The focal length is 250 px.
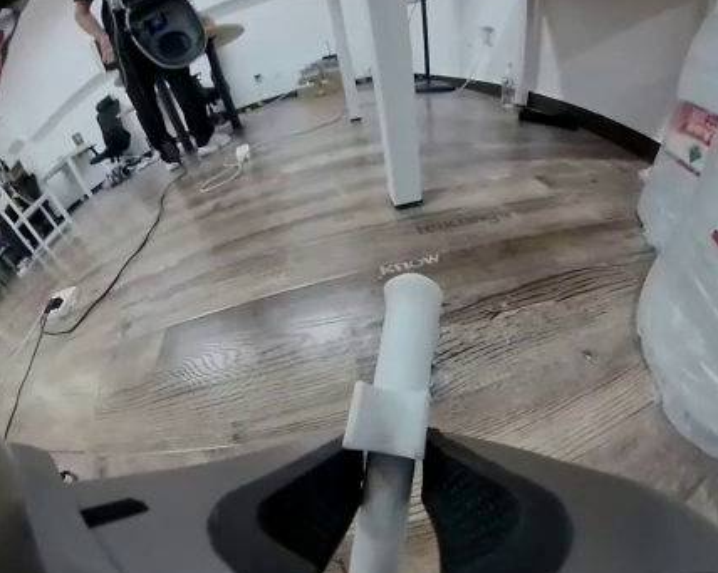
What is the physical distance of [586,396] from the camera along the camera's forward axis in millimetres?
168

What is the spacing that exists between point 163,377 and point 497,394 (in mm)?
404

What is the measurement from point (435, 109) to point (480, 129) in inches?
17.48

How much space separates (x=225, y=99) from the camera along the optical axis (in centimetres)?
161.0

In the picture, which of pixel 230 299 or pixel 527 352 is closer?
pixel 527 352

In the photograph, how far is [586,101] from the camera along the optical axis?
0.67 m

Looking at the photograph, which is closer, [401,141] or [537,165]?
[401,141]

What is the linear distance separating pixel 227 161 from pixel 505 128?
3.689 ft

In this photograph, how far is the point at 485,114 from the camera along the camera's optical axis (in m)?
0.92

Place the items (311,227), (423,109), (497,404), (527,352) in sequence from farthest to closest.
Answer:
(423,109), (311,227), (527,352), (497,404)

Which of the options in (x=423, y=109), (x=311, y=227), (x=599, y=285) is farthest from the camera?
(x=423, y=109)

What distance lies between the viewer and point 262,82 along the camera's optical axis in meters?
2.74

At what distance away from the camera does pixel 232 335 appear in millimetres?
316

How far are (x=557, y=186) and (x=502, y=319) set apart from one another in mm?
402

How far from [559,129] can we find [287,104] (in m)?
2.54

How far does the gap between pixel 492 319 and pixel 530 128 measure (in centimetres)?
93.4

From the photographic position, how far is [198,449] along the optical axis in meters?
0.22

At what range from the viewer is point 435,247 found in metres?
0.35

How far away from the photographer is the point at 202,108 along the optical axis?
1.16m

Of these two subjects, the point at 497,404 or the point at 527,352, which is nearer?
the point at 497,404

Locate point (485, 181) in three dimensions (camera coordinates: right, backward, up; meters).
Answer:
(0.257, -0.470, 0.224)

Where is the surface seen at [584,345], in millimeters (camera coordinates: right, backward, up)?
(237, -201, -60)

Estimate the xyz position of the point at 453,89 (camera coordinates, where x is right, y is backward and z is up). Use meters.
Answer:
(0.659, -1.567, 1.495)
